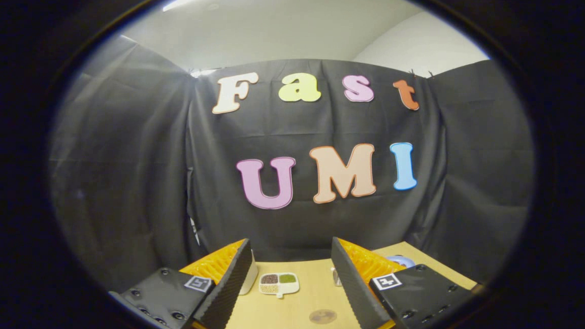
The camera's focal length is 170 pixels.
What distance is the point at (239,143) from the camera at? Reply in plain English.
Around 78.6 cm.

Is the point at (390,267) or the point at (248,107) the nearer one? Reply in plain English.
The point at (390,267) is the nearer one.

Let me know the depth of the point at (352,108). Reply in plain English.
Estimated at 82.4 cm.

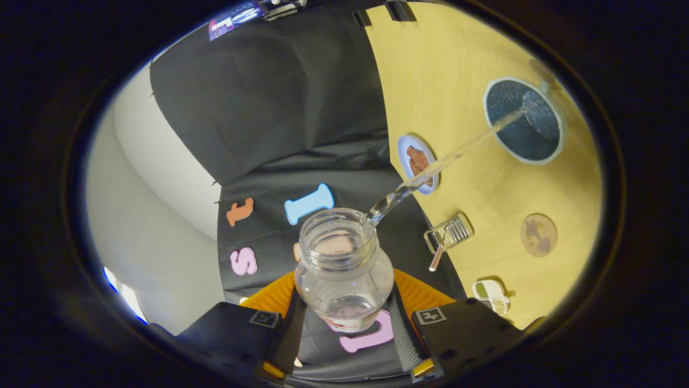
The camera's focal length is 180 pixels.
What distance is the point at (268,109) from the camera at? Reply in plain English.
Around 85.1 cm.

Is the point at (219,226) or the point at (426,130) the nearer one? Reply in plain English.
The point at (426,130) is the nearer one.

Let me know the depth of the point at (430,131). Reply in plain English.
Estimated at 35.7 cm.

